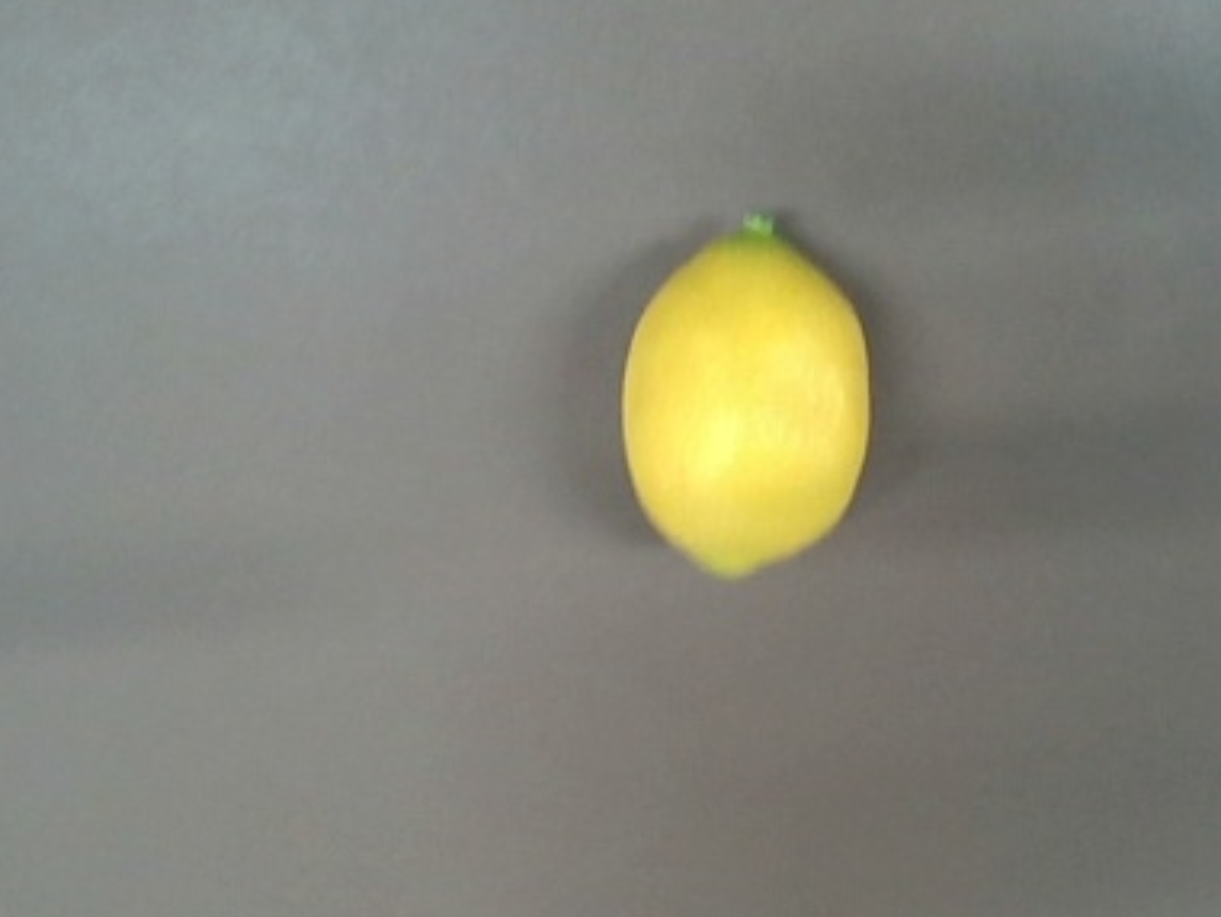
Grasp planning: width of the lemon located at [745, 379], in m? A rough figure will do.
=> Approximately 0.07 m.
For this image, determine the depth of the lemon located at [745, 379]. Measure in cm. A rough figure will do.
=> Its depth is about 30 cm.
